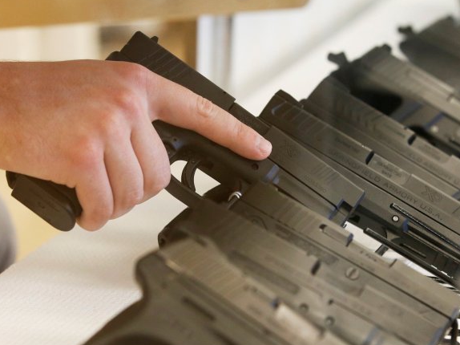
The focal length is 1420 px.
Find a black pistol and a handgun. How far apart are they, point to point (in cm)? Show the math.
Black pistol: pixel (219, 336), depth ≈ 64.5 cm
Handgun: pixel (206, 155), depth ≈ 80.5 cm
Difference across the image ≈ 8.9 cm
Depth difference = 80.5 - 64.5 = 16.0 cm
Distance = sqrt(difference across the image^2 + depth difference^2) = sqrt(8.9^2 + 16.0^2) = 18.3 cm
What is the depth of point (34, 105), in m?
0.782
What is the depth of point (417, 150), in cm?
88.2
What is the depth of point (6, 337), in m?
0.736
